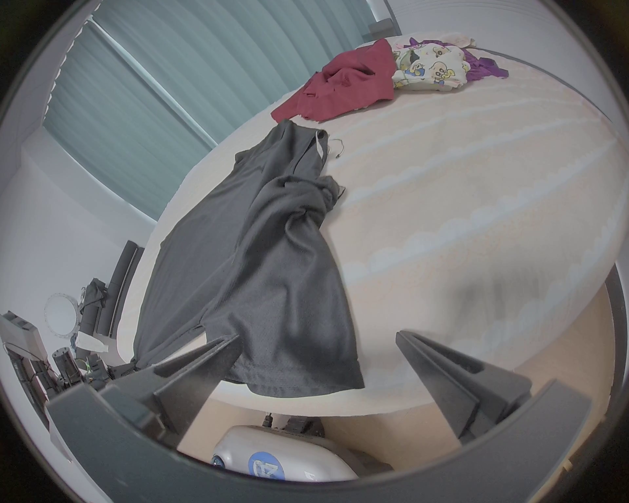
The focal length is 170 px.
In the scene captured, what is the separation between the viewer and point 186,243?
32.5cm

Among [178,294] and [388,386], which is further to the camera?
[178,294]

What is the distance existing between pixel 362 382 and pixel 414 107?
1.150ft

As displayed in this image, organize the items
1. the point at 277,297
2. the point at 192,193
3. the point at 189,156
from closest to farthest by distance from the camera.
the point at 277,297, the point at 192,193, the point at 189,156

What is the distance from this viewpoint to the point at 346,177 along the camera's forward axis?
0.18 meters

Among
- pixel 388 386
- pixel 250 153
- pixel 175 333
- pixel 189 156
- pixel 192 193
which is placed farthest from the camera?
pixel 189 156

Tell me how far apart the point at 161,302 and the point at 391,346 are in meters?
0.41

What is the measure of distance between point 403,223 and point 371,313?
73 millimetres

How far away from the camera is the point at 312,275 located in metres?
0.12

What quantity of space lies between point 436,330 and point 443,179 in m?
0.12

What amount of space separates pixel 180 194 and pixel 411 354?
120.1 centimetres

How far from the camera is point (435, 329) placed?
84 mm

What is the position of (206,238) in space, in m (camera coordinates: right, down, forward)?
(-0.195, -0.024, 0.275)

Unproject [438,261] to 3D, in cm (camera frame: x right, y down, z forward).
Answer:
(8.4, 0.6, 9.9)

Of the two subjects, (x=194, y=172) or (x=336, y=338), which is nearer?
(x=336, y=338)

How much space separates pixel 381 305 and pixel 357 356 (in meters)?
0.04

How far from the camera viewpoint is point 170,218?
633 mm

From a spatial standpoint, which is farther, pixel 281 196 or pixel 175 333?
pixel 175 333

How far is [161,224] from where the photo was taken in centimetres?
76.0

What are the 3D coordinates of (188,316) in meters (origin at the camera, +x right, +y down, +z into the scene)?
(-0.176, 0.089, 0.196)

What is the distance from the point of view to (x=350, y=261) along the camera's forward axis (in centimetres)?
13.2

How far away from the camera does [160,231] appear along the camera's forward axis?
66.8 cm

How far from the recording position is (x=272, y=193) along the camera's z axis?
5.56 inches
